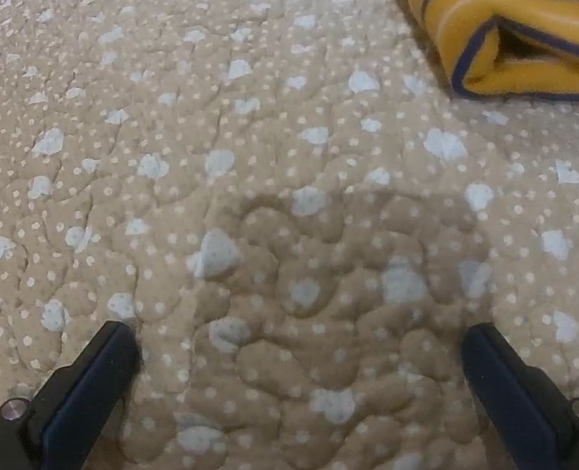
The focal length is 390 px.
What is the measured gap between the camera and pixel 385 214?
0.131m

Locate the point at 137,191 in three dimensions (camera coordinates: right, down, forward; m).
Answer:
(-0.058, -0.016, 0.140)

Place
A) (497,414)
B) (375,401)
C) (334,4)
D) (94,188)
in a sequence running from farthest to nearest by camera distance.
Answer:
(334,4) → (94,188) → (375,401) → (497,414)

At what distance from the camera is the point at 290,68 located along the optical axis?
17.5 centimetres

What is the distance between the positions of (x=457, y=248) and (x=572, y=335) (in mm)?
55

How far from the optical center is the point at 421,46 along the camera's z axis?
186 mm

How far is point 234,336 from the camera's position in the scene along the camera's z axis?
0.112 m

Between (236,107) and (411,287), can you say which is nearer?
(411,287)

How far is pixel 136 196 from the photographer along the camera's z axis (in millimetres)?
138

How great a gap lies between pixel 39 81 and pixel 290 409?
0.732ft

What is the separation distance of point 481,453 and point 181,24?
0.255 metres

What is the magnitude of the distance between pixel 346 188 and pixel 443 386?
76 millimetres

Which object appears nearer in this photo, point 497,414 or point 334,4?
point 497,414

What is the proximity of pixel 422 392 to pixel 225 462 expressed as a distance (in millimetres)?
60

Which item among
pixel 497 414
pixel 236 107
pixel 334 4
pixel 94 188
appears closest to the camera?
pixel 497 414

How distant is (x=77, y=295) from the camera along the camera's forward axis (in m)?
0.117

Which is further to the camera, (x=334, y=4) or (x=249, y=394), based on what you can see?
(x=334, y=4)

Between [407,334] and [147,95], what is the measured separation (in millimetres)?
154

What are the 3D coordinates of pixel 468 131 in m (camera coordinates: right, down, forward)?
(0.077, -0.044, 0.150)

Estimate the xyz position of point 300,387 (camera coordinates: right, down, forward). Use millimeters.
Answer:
(3, 43, 104)

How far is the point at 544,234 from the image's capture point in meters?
0.125

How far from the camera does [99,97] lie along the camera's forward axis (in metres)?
0.171

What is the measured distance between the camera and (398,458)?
9.4cm
